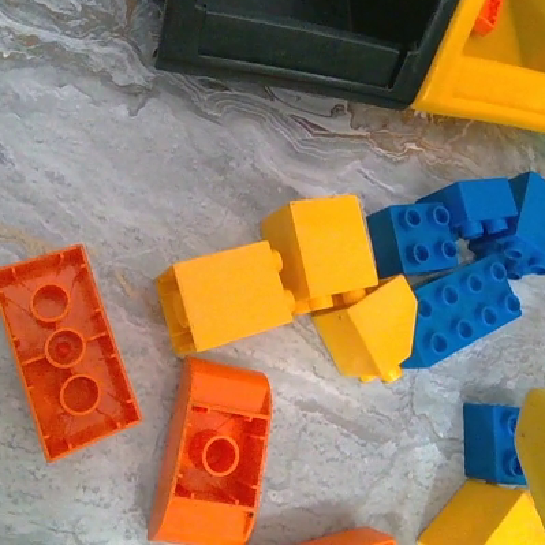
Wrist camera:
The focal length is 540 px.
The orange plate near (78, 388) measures 0.03 metres across.
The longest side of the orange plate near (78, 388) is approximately 0.06 metres.
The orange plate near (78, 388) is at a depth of 0.18 metres.
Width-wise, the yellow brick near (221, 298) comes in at 0.03 metres.
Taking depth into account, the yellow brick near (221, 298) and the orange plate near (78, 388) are 0.06 metres apart.
